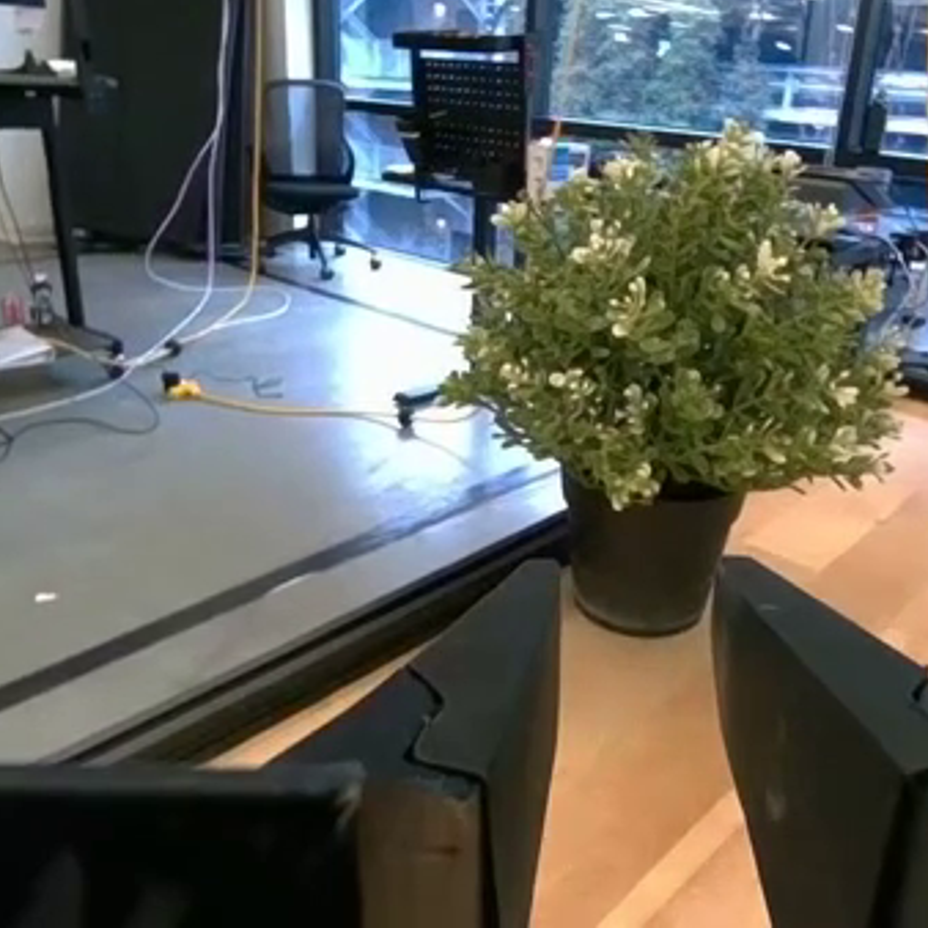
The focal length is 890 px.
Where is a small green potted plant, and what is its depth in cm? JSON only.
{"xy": [676, 363], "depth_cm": 32.2}
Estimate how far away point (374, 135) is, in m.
4.016
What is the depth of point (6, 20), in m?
2.842
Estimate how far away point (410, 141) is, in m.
2.484
